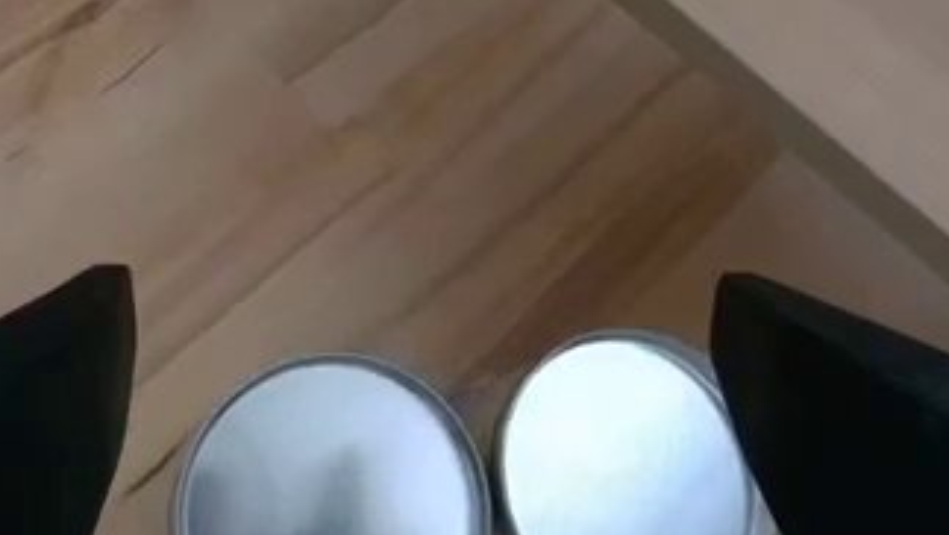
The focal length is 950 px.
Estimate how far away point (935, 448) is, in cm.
7.3
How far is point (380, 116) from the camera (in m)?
0.35
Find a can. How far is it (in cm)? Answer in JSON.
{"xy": [330, 512], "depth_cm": 20.5}
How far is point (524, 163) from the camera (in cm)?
35.2
